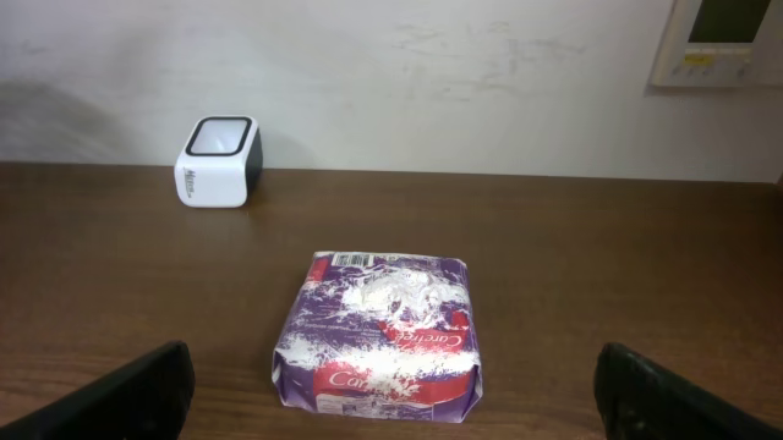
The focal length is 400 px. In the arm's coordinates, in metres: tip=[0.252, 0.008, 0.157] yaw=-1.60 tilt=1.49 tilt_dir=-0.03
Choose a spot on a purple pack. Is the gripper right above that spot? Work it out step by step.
Purple pack: pixel (376, 355)
Going straight down, the gripper lands: below the image
Gap right in the image ≈ -0.008 m
Gap up in the image ≈ 0.105 m
Image right, in the arm's axes = (cos(yaw), sin(yaw)) = (cos(-1.60), sin(-1.60)) = (-0.029, -1.000)
Image up, in the arm's axes = (-sin(yaw), cos(yaw)) = (1.000, -0.029)
Move = gap right × image right + gap up × image up = -0.008 × (-0.029, -1.000) + 0.105 × (1.000, -0.029) = (0.105, 0.005) m
Target = tip + move = (0.252, 0.008) + (0.105, 0.005) = (0.357, 0.013) m
Distance to move = √(0.105² + 0.005²) = 0.105 m
Lined up (within 0.02 m)? 0.105 ≥ 0.02, so no
